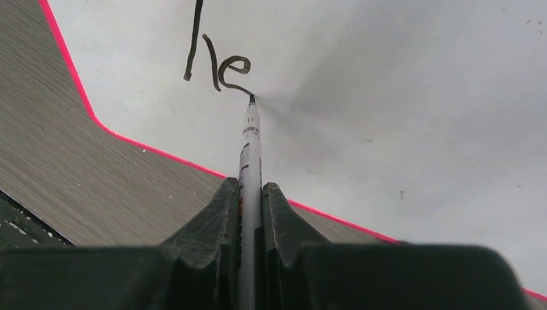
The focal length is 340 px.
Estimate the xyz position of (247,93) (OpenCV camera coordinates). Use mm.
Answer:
(-15, -34, 188)

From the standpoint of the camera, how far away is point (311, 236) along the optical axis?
3.45 inches

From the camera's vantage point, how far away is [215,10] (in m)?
0.146

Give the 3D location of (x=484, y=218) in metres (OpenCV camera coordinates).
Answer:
(0.134, 0.040, 0.221)

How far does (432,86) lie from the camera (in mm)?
146

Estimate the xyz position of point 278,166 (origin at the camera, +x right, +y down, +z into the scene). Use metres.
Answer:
(0.003, 0.008, 0.243)

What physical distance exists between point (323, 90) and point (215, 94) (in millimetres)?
65

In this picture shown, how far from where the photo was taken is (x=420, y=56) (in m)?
0.135

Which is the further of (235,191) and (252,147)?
(252,147)

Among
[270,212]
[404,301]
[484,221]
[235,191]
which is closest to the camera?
[404,301]

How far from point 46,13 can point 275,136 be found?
14.9cm

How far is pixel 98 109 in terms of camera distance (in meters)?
0.250

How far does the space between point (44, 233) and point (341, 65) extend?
1.121 feet

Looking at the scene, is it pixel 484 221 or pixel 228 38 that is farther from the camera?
pixel 484 221

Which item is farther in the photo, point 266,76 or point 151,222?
point 151,222

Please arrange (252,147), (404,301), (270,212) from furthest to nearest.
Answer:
1. (252,147)
2. (270,212)
3. (404,301)

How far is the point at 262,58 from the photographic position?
162 mm

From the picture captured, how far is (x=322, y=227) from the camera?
0.314 metres

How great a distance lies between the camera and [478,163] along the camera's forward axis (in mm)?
180

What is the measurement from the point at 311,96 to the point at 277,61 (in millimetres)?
27

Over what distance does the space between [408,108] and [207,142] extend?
0.138m

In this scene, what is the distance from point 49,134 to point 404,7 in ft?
1.066

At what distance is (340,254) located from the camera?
3.5 cm
